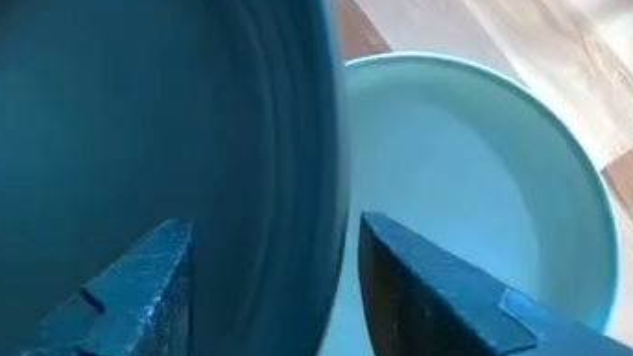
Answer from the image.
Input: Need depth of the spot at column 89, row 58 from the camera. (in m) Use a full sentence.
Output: The z-distance from the camera to the spot at column 89, row 58 is 0.154 metres.
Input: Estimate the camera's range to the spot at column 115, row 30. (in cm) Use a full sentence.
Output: Along the camera's viewing axis, the spot at column 115, row 30 is 14.9 centimetres out.
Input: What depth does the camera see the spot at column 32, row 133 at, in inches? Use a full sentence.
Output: The depth of the spot at column 32, row 133 is 6.4 inches.
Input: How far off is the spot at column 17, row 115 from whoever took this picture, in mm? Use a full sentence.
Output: In this image, the depth of the spot at column 17, row 115 is roughly 164 millimetres.
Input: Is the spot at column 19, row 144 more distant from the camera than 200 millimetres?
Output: no
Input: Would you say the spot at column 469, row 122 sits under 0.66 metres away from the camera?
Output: yes
